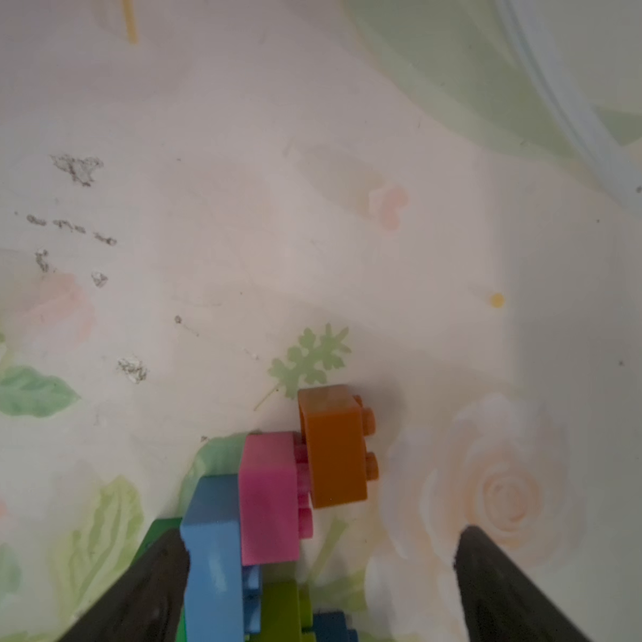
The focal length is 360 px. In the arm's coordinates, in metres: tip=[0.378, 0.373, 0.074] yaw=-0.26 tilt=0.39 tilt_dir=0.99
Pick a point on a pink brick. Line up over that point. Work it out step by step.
Pink brick: pixel (268, 473)
Going straight down, the gripper lands at: (312, 484)
Offset right in the picture: about -0.016 m
Offset up in the picture: about 0.004 m
Picture right, in the arm's axes = (cos(yaw), sin(yaw)) = (cos(-0.26), sin(-0.26)) = (0.966, -0.257)
Picture up, in the arm's axes = (-sin(yaw), cos(yaw)) = (0.257, 0.966)
Move = offset right * picture right + offset up * picture up = -0.016 * (0.966, -0.257) + 0.004 * (0.257, 0.966) = (-0.014, 0.008) m
Target = tip + move = (0.378, 0.373) + (-0.014, 0.008) = (0.364, 0.381) m
Distance to move = sqrt((-0.014)^2 + 0.008^2) = 0.016 m
Lined up before the move (within 0.02 m)? 0.016 < 0.02, so yes
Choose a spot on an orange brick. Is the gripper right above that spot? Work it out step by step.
Orange brick: pixel (336, 422)
Going straight down, the gripper lands at: (312, 484)
Offset right in the picture: about 0.008 m
Offset up in the picture: about 0.021 m
Picture right, in the arm's axes = (cos(yaw), sin(yaw)) = (cos(-0.26), sin(-0.26)) = (0.966, -0.257)
Picture up, in the arm's axes = (-sin(yaw), cos(yaw)) = (0.257, 0.966)
Move = offset right * picture right + offset up * picture up = 0.008 * (0.966, -0.257) + 0.021 * (0.257, 0.966) = (0.013, 0.018) m
Target = tip + move = (0.378, 0.373) + (0.013, 0.018) = (0.391, 0.391) m
Distance to move = sqrt(0.013^2 + 0.018^2) = 0.022 m
Lined up (within 0.02 m)? 0.022 >= 0.02, so no
